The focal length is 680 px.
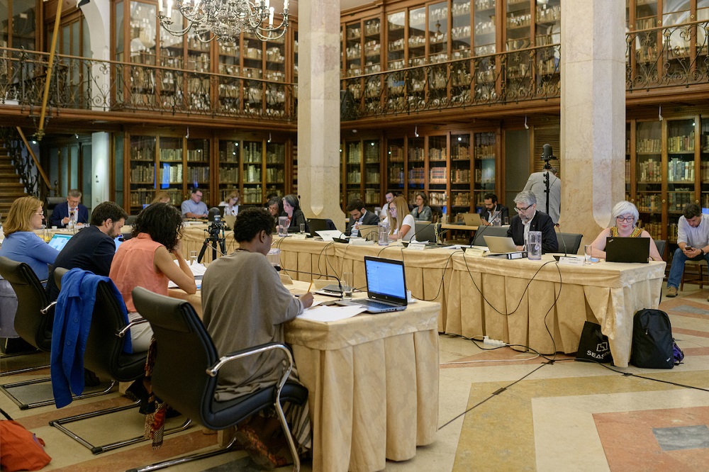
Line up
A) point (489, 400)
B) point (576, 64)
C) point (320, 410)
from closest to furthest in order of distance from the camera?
point (320, 410) → point (489, 400) → point (576, 64)

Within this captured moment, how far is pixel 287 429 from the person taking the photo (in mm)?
3166

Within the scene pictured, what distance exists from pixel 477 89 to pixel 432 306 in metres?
9.64

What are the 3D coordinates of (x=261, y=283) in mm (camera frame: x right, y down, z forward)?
(-433, 219, 3160)

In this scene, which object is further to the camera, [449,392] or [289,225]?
[289,225]

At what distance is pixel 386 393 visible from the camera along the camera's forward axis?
3.41 meters

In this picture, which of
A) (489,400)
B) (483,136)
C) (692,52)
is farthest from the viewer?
(483,136)

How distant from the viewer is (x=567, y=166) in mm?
8000

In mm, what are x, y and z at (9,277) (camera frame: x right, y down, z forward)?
(-2260, 272, 4461)

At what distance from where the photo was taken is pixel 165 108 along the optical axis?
1338cm

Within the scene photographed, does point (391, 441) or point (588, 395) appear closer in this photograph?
point (391, 441)

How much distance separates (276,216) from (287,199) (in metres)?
0.44

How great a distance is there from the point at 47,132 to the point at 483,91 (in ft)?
29.1

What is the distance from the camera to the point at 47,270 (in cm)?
558

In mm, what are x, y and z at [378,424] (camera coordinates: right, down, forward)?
(120, 930, 3350)

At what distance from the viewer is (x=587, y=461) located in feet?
11.7

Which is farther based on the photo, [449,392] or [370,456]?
[449,392]

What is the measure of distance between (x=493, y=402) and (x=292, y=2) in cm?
1259

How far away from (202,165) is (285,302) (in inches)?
468

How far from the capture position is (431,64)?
1276 centimetres

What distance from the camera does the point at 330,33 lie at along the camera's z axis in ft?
34.9

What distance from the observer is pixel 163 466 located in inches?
136

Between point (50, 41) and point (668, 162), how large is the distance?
13.5 meters
